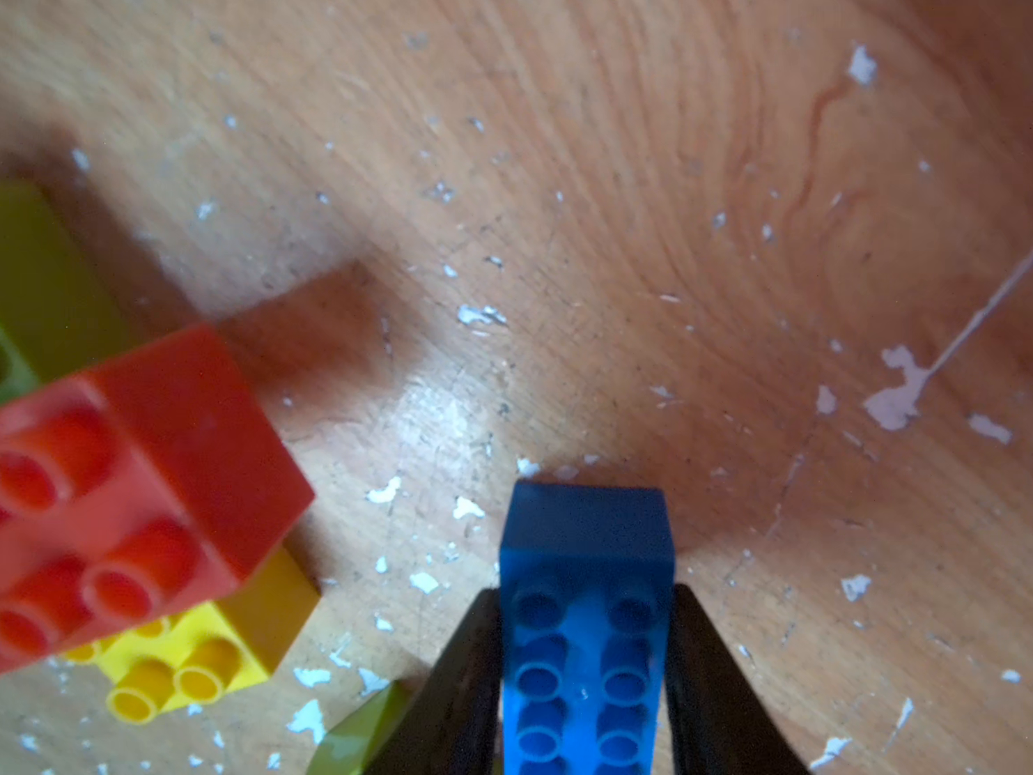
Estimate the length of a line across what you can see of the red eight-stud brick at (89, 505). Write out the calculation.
Physical size ≈ 2.9 cm
Edges: (46, 387), (134, 626)
Apparent size = √((134 − 46)² + (626 − 387)²) = 255 px
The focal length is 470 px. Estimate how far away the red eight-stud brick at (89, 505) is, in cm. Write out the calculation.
Depth = focal length × physical size / apparent size = 470 × 2.9 / 255 = 5.3 cm
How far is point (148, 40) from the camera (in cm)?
7.6
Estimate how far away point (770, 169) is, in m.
0.08
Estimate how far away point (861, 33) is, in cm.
7.4
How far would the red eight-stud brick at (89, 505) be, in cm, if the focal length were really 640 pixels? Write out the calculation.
Depth = focal length × physical size / apparent size = 640 × 2.9 / 255 = 7.3 cm
